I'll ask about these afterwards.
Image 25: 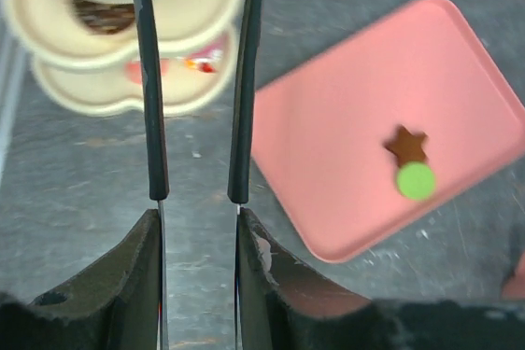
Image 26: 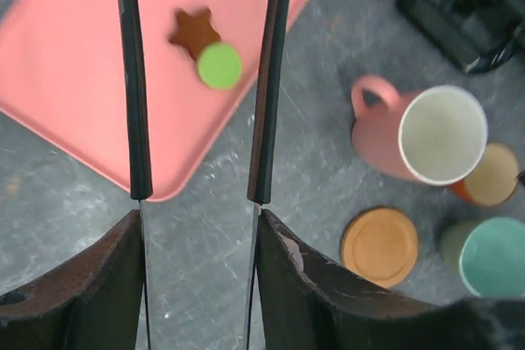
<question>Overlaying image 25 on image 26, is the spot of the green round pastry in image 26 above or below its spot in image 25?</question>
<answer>above</answer>
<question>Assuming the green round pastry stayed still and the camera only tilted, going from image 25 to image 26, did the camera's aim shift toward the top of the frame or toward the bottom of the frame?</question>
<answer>toward the bottom of the frame</answer>
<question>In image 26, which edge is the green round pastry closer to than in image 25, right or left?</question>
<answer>left</answer>
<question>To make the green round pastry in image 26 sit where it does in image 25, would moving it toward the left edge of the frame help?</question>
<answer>no</answer>
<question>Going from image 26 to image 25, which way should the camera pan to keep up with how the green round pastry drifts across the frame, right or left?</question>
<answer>right</answer>
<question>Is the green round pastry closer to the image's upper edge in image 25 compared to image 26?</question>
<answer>no</answer>
